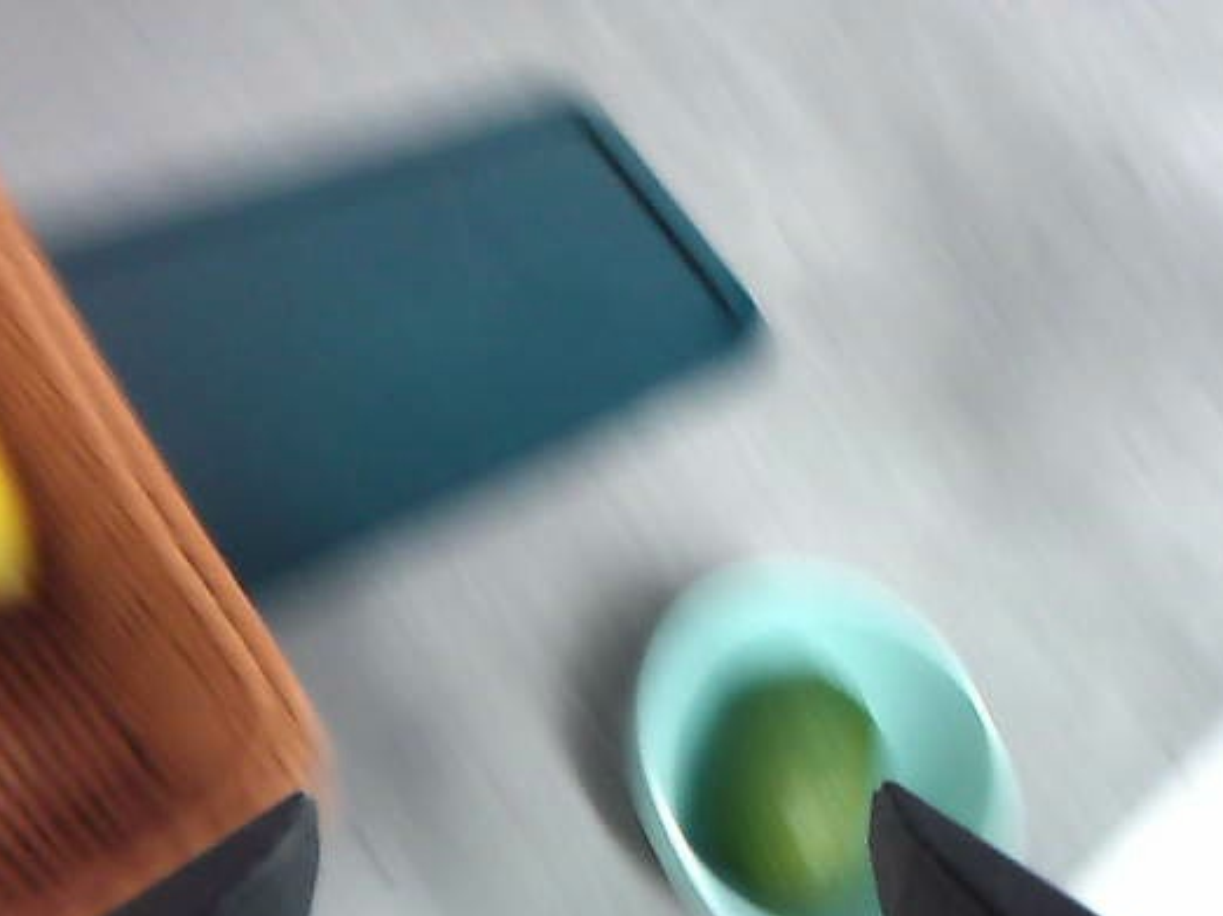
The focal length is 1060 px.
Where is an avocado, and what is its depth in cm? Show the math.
Pixel: (788, 788)
Opposite edges: (777, 915), (791, 676)
Size in the image = sqrt((791 - 777)**2 + (915 - 676)**2) = 239 px
True size ~ 7.2 cm
Distance from the camera = focal length * true size / size in the image = 1060 * 7.2 / 239 = 31.9 cm
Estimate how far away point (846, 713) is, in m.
0.332
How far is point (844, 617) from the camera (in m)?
0.357
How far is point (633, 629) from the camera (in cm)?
37.6
